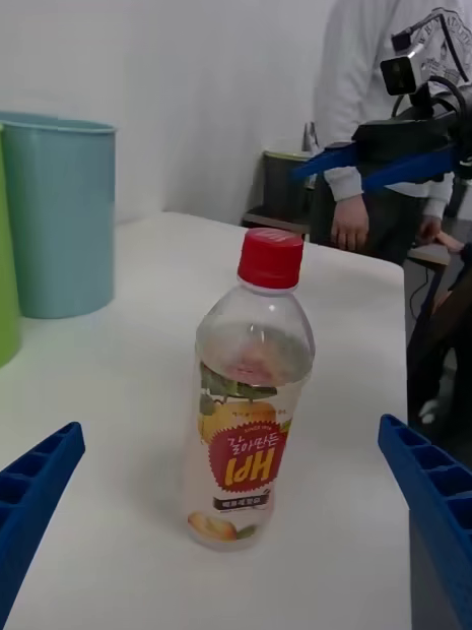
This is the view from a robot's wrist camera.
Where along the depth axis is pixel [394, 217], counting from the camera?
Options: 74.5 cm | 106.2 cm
106.2 cm
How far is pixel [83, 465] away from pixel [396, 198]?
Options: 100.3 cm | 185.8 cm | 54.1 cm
100.3 cm
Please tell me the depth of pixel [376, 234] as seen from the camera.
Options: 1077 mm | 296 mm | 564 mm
1077 mm
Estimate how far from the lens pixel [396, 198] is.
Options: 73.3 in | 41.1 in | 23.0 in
41.1 in
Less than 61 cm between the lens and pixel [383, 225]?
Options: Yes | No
No
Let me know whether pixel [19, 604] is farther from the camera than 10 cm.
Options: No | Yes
Yes
